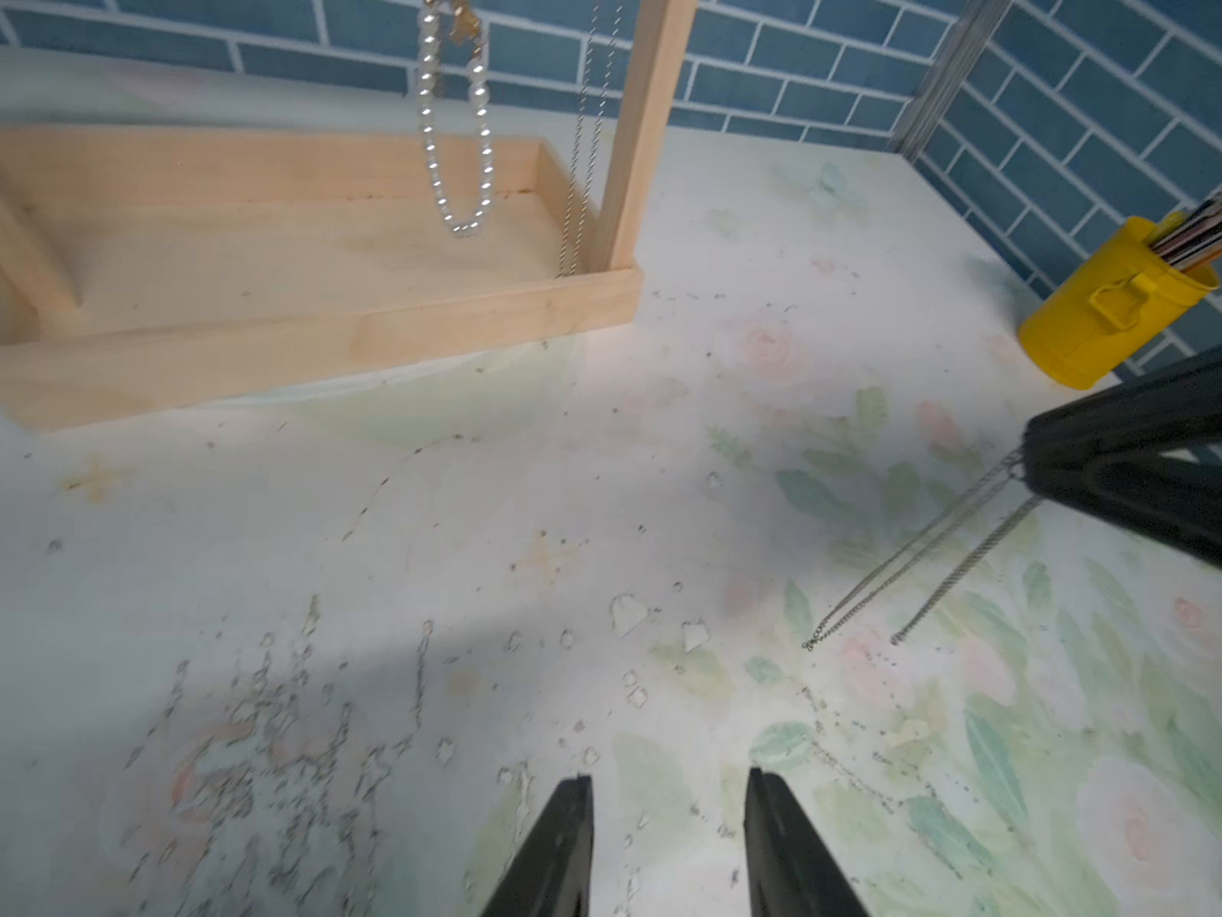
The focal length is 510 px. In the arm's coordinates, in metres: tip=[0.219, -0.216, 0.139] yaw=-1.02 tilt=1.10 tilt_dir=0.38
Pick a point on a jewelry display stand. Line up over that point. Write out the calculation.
Jewelry display stand: pixel (183, 265)
Going straight down, the gripper lands at: (560, 829)
Gap right in the image ≈ -0.225 m
Gap up in the image ≈ 0.235 m
Image right, in the arm's axes = (cos(yaw), sin(yaw)) = (cos(-1.02), sin(-1.02)) = (0.523, -0.852)
Image up, in the arm's axes = (-sin(yaw), cos(yaw)) = (0.852, 0.523)
Move = gap right · image right + gap up · image up = -0.225 · (0.523, -0.852) + 0.235 · (0.852, 0.523) = (0.083, 0.315) m
New position = tip + move = (0.219, -0.216) + (0.083, 0.315) = (0.302, 0.099) m
Length of the move = √(0.083² + 0.315²) = 0.326 m
Lined up before the move (within 0.02 m)? 0.326 ≥ 0.02, so no
